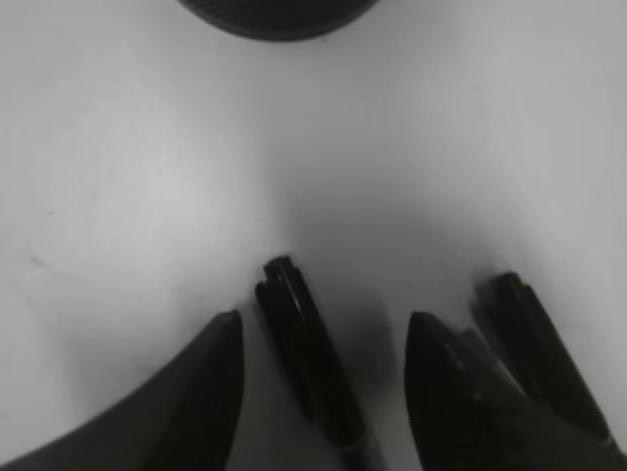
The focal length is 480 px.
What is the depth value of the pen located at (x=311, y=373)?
approx. 131 millimeters
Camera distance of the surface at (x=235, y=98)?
approx. 132 millimeters
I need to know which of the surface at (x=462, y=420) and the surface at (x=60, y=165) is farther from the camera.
the surface at (x=60, y=165)
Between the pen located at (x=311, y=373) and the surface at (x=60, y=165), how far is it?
approx. 87 millimeters
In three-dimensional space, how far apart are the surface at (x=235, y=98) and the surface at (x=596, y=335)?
approx. 124 millimeters
